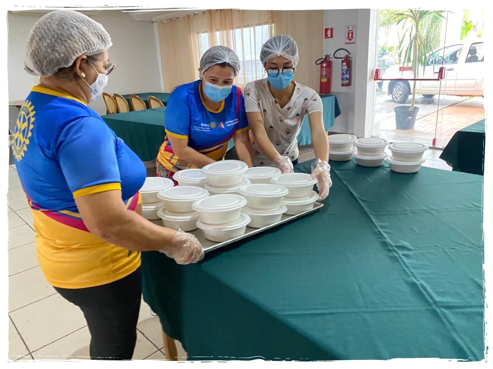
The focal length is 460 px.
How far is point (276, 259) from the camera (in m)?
1.44
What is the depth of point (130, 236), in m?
1.31
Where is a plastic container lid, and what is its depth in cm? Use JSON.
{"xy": [220, 202], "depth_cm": 156.4}
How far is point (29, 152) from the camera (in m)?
1.29
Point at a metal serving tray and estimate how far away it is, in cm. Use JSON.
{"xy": [250, 230], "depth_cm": 158.3}
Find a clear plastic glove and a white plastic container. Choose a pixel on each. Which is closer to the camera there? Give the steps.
Clear plastic glove: pixel (322, 177), depth ≈ 194.9 cm
White plastic container: pixel (225, 228), depth ≈ 148.5 cm
Depths: 148.5 < 194.9
Closer to the camera: white plastic container
